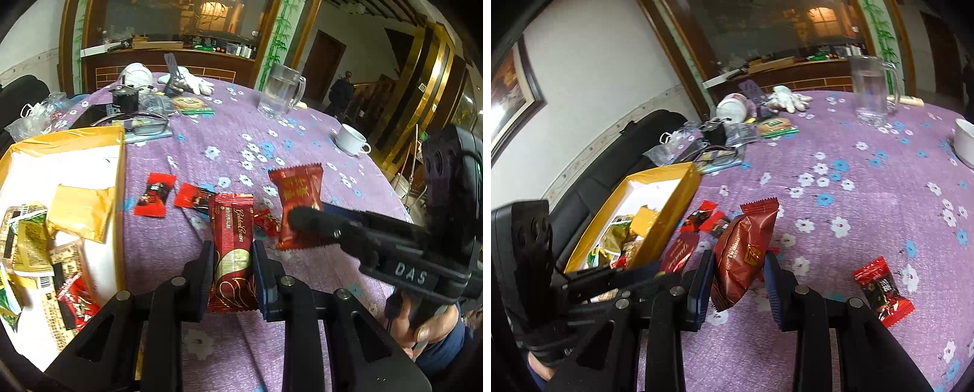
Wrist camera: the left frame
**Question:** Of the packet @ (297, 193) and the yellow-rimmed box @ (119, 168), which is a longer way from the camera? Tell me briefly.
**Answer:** That would be the yellow-rimmed box.

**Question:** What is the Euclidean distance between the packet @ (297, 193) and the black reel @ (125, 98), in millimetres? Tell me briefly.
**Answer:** Looks like 346 mm.

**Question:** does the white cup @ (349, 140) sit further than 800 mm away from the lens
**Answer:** No.

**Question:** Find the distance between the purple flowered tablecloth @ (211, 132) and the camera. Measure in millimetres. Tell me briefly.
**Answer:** I'd say 322 mm.

